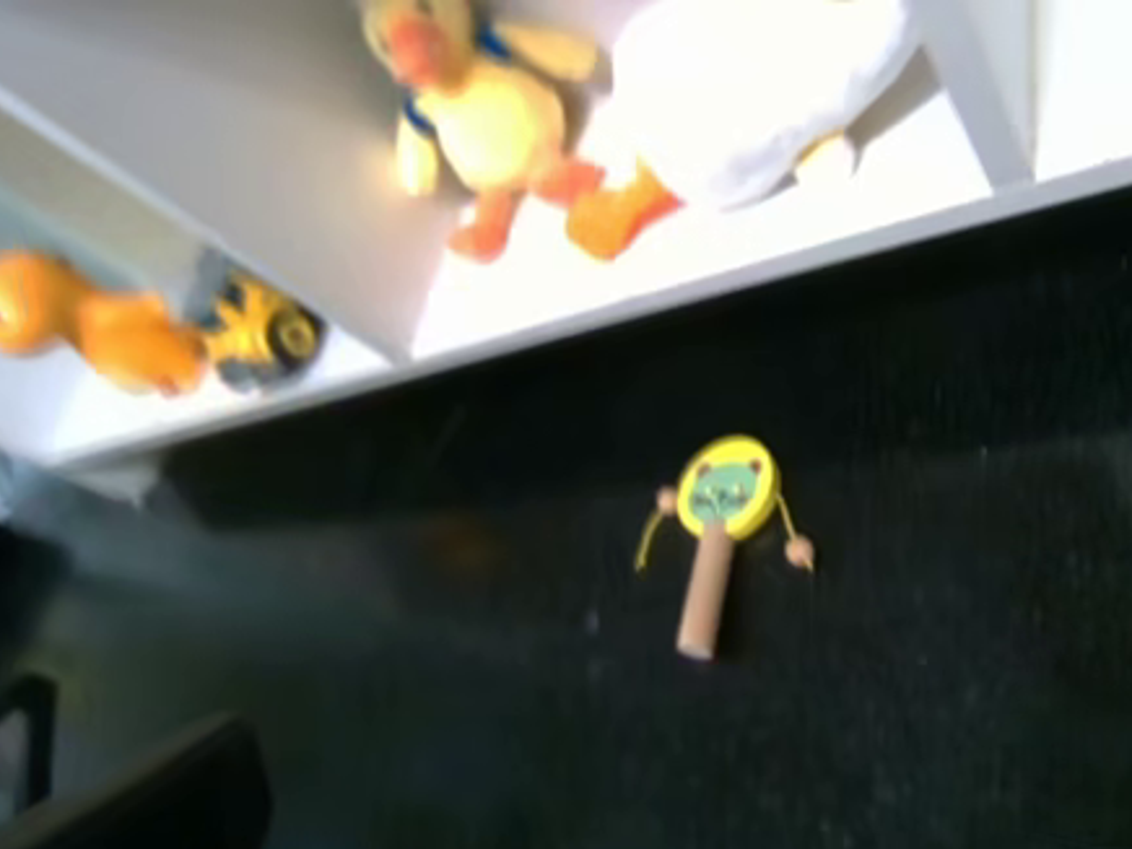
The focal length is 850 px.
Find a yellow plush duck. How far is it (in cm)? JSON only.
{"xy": [484, 118], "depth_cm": 41.1}
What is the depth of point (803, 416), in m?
0.394
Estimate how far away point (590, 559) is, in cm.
43.8
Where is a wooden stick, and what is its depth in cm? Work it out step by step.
Pixel: (717, 543)
Opposite edges: (693, 657), (718, 522)
Span in pixels = √((718 − 693)² + (657 − 522)²) = 137 px
Physical span ≈ 6.1 cm
Depth = focal length × physical span ÷ span in pixels = 850 × 6.1 ÷ 137 = 37.8 cm
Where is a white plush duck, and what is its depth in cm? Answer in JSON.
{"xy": [743, 92], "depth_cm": 28.6}
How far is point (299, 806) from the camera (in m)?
0.489
